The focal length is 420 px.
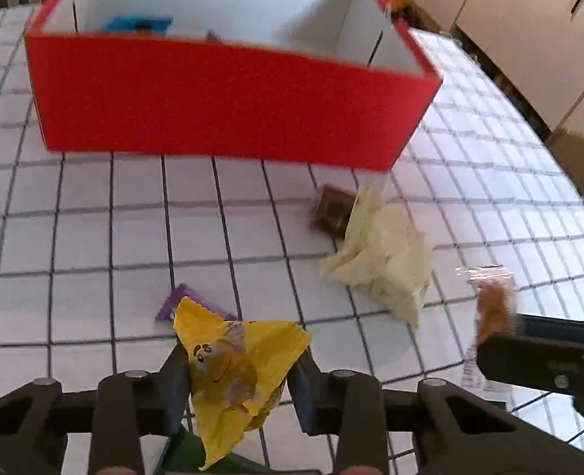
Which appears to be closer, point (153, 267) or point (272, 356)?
point (272, 356)

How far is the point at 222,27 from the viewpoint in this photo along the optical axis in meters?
0.414

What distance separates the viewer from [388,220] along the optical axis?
263 mm

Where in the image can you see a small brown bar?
(333, 206)

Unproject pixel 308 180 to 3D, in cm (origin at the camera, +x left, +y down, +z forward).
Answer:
(-1.3, -4.4, 32.5)

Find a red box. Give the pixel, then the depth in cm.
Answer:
(227, 105), 26.5 cm

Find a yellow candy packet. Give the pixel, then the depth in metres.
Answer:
(238, 374), 0.129 metres

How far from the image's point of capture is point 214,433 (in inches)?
4.93

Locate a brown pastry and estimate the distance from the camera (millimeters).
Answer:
(492, 304), 160 millimeters

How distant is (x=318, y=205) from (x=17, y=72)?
31.0 centimetres

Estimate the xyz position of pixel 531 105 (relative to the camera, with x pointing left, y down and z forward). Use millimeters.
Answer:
(-1391, -754, 2034)

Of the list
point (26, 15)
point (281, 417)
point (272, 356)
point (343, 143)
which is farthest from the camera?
point (26, 15)

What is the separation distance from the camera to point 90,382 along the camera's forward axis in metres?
0.198

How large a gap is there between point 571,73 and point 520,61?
0.353m

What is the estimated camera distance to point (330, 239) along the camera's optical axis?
0.299m

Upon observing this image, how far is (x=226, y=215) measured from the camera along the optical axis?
0.285 metres

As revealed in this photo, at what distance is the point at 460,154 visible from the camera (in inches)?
16.25

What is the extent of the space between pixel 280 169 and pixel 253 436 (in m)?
0.198

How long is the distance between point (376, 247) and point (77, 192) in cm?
20.3

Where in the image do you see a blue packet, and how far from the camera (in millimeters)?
(137, 24), 301 millimeters

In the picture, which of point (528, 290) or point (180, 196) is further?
point (528, 290)

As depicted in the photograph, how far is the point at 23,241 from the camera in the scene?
230 mm
